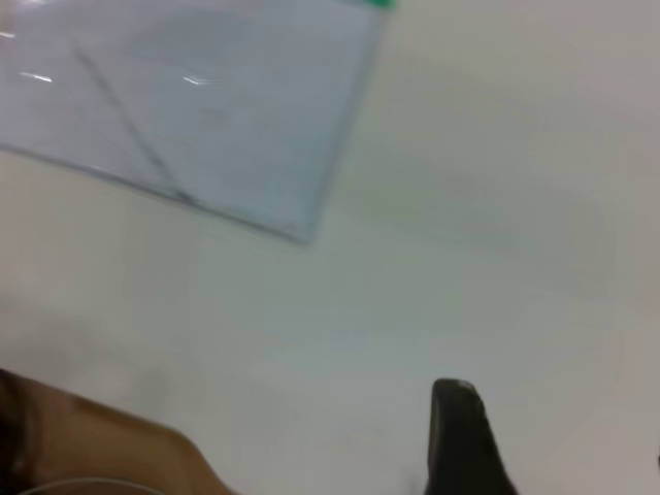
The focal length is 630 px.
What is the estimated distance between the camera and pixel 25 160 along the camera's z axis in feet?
1.671

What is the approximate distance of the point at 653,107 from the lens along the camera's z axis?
489 mm

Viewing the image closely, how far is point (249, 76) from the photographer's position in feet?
1.708

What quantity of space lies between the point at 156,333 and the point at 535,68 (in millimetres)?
360

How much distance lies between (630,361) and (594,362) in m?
0.024

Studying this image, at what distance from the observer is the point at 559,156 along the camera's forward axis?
0.481m

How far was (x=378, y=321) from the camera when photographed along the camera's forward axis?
1.477ft

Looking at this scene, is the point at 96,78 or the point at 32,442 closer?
the point at 32,442

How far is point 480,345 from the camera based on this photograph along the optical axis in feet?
1.443

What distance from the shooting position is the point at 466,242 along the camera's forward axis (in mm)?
464

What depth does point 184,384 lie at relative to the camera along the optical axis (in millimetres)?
446

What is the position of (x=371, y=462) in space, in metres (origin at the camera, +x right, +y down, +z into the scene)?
(0.032, 0.140, 0.420)

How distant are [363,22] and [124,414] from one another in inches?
14.29

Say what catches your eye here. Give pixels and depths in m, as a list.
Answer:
- bag (196,114): 0.512 m

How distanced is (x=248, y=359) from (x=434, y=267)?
0.494 feet

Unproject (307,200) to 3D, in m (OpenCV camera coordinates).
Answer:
(-0.013, -0.040, 0.483)

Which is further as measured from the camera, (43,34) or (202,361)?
(43,34)
